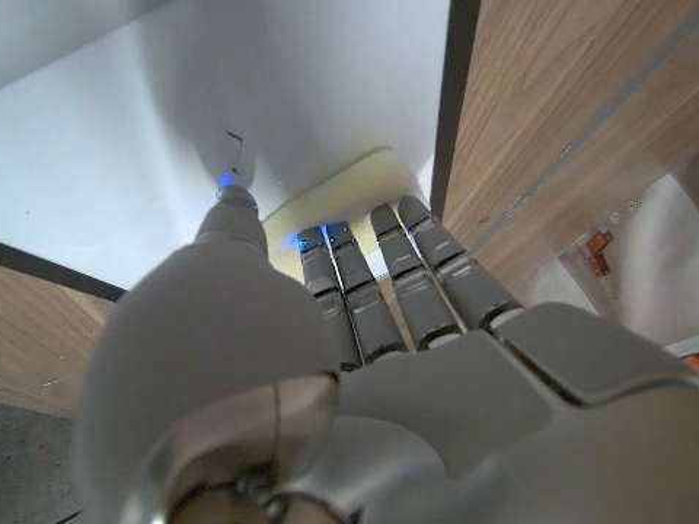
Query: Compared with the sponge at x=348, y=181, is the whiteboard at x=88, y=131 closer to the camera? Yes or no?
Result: Yes
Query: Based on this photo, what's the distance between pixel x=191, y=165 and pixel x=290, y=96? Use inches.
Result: 1.9
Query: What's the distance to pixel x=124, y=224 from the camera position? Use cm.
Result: 14.7
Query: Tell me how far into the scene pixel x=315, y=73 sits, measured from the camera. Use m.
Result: 0.123
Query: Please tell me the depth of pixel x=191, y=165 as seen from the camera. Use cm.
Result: 13.4
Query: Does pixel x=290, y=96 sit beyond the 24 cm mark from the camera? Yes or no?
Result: No
